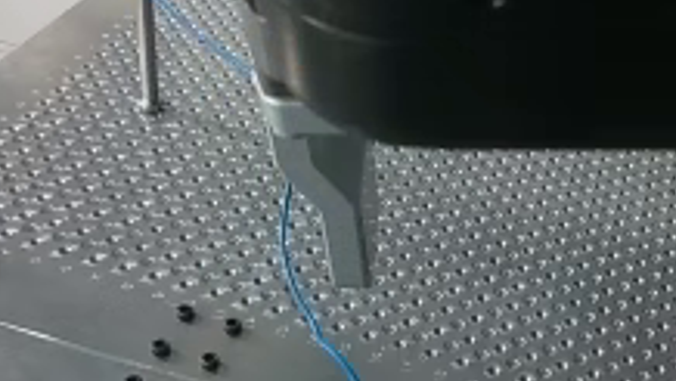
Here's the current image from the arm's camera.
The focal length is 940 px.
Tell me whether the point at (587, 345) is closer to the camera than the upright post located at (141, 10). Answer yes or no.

yes

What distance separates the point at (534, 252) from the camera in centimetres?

65 centimeters

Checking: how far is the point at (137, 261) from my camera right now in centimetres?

62 centimeters

